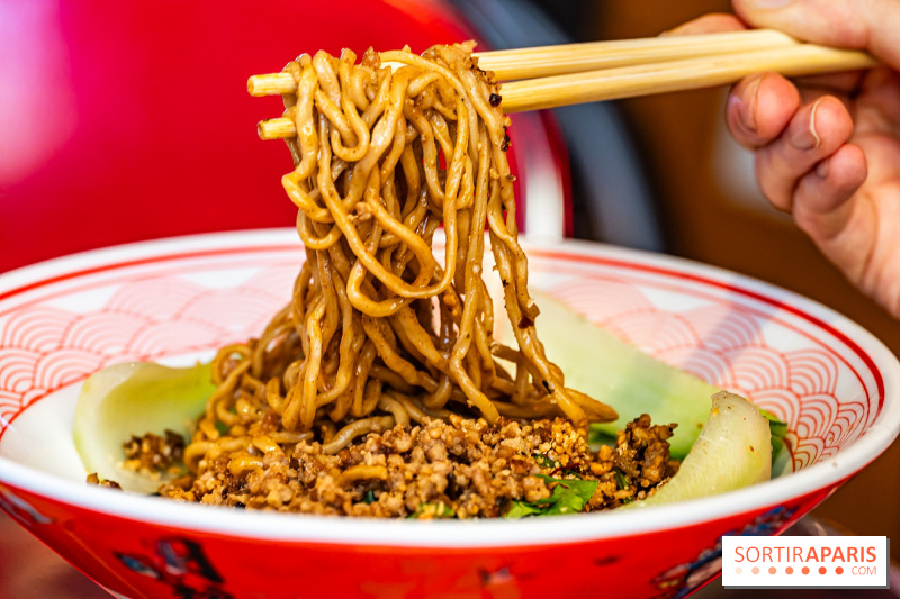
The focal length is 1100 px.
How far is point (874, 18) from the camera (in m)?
0.326
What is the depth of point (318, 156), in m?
0.265
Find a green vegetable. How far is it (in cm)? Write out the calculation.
Position in the image: (619, 374)
Edges: (497, 296), (702, 426)
Size in pixels = sqrt((702 - 497)^2 + (426 - 296)^2) = 243 px
True size ≈ 7.3 cm
Distance = focal length * true size / size in pixels = 1100 * 7.3 / 243 = 33.0 cm
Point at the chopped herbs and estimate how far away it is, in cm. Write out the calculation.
Position in the image: (557, 499)
Edges: (504, 516), (599, 483)
Size in pixels = sqrt((599 - 504)^2 + (516 - 483)^2) = 101 px
True size ≈ 2.3 cm
Distance = focal length * true size / size in pixels = 1100 * 2.3 / 101 = 25.0 cm
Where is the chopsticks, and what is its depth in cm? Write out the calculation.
Position in the image: (621, 70)
Edges: (252, 92), (869, 56)
Size in pixels = sqrt((869 - 252)^2 + (92 - 56)^2) = 618 px
True size ≈ 17.4 cm
Distance = focal length * true size / size in pixels = 1100 * 17.4 / 618 = 31.0 cm
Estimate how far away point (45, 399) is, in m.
0.308
